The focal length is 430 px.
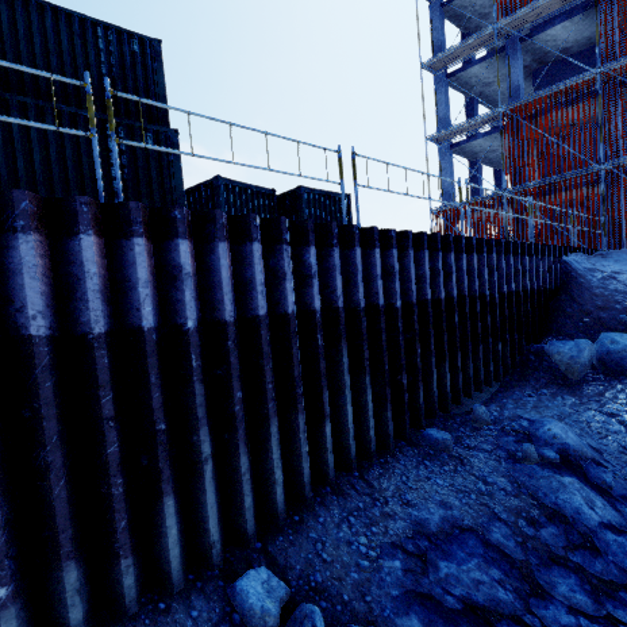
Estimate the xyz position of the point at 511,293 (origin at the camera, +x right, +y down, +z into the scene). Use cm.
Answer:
(473, -42, 1110)

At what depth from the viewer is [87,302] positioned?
3787 mm

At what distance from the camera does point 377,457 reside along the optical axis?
686cm

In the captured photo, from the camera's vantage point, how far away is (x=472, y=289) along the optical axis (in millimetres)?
9623

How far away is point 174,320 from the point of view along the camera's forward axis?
14.8 ft

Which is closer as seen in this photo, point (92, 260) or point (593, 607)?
point (92, 260)

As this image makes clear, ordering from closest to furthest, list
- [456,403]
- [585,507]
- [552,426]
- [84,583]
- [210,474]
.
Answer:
[84,583], [210,474], [585,507], [552,426], [456,403]

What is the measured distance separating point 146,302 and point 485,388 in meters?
8.08

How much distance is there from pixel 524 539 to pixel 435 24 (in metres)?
29.5

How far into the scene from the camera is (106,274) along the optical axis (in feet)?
13.2

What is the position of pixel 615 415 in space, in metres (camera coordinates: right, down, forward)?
(5.74, 2.01, 8.81)

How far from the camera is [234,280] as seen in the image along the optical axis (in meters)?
5.18

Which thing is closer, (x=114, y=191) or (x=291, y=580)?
(x=291, y=580)

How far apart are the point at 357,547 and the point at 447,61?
27.7 meters

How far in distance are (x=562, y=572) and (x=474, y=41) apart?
26.2 metres

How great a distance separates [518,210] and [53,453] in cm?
2389

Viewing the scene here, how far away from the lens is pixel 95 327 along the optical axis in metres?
3.81

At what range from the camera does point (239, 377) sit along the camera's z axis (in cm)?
499

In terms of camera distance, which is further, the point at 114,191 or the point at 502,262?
the point at 502,262

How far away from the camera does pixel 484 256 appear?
999cm

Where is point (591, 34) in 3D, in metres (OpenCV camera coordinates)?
(14.08, -14.21, 24.96)

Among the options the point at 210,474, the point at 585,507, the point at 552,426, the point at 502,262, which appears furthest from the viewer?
the point at 502,262

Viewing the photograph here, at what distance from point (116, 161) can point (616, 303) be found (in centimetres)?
1339
